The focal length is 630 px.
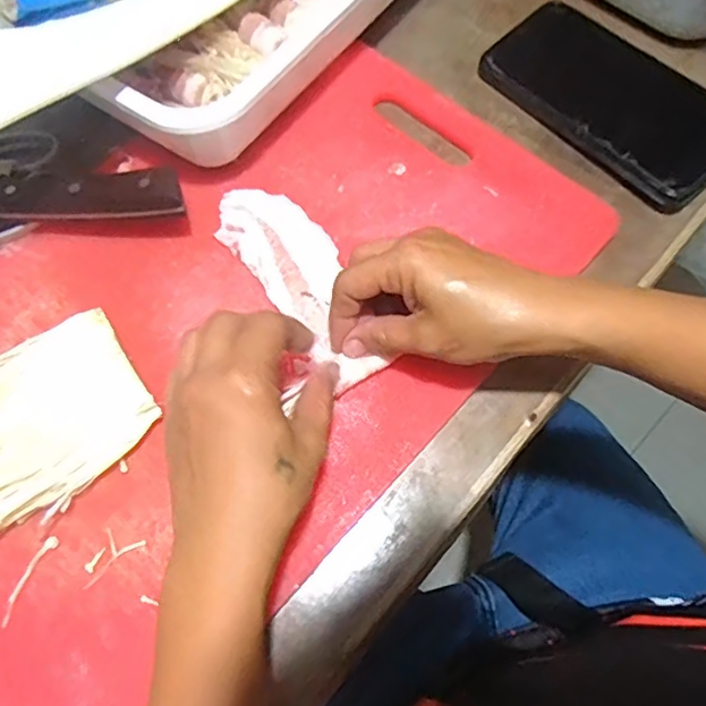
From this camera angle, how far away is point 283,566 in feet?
1.05

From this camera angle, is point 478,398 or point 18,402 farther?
point 478,398

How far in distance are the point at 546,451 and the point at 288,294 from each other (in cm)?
33.4

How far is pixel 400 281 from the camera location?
0.31 metres

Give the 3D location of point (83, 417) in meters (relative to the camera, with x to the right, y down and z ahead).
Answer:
(-0.146, 0.035, 0.329)

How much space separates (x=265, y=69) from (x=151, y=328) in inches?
6.62

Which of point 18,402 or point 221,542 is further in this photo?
point 18,402

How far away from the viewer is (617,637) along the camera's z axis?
0.29 meters

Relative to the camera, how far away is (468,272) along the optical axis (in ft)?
1.01

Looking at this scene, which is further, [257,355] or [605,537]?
[605,537]

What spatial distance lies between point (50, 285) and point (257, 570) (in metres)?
0.23

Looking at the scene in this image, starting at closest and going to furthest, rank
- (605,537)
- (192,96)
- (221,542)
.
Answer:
(221,542) → (192,96) → (605,537)

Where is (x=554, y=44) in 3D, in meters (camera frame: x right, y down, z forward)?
(0.133, -0.205, 0.438)

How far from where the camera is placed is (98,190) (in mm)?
359

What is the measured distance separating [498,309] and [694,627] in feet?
0.52

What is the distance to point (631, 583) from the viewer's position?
1.587 ft

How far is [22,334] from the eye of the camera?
36.1cm

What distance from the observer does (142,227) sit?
0.39 meters

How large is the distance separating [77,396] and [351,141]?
235mm

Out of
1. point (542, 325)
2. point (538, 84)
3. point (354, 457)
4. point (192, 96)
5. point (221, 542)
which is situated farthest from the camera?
point (538, 84)

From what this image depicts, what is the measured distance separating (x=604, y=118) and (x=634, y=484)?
326mm

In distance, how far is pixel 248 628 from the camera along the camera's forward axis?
246 mm

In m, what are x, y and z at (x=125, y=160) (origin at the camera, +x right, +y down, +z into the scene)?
(-0.148, -0.125, 0.402)
